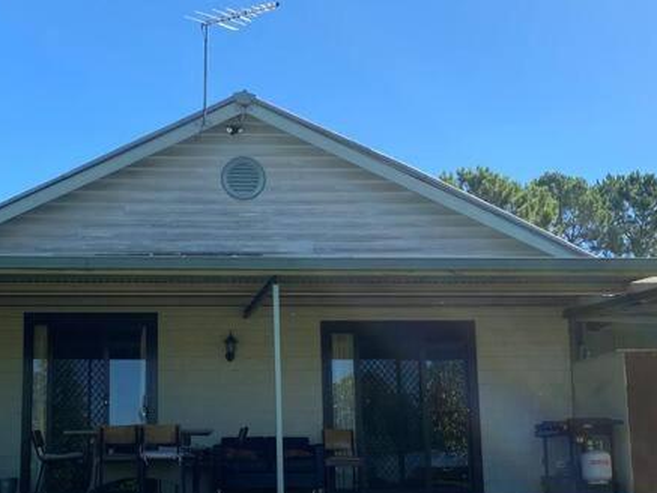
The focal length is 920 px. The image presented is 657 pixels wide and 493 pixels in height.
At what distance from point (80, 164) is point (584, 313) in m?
6.35

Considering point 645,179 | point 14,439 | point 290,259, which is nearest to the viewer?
point 290,259

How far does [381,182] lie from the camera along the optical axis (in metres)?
11.9

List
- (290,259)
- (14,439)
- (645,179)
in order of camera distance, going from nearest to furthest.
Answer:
(290,259) → (14,439) → (645,179)

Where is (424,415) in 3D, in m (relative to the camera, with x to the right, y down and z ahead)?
(1.15, 2.06, 11.25)

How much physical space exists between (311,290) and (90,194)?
3081 millimetres

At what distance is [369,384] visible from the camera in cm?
1121

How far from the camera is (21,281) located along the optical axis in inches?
363

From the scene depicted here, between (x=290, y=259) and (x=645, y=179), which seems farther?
(x=645, y=179)

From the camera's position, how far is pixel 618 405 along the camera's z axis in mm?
10718

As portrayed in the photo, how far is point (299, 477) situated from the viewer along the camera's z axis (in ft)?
33.6

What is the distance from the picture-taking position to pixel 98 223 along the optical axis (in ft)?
36.6

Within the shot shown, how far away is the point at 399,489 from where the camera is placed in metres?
10.9

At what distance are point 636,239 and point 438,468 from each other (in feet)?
126

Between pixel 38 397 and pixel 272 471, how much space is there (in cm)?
287

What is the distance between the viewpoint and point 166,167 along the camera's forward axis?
1151cm

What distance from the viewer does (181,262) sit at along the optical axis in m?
8.37

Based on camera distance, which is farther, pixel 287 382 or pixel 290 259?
pixel 287 382

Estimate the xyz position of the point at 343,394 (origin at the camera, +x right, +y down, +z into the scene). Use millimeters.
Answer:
(175, 1792, 11110)

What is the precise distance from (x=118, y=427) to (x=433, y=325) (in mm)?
4281

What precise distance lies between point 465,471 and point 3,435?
5499mm

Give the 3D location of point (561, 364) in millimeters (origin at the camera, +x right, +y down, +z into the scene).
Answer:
(2832, 1469, 11666)

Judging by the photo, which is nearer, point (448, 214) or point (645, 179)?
point (448, 214)
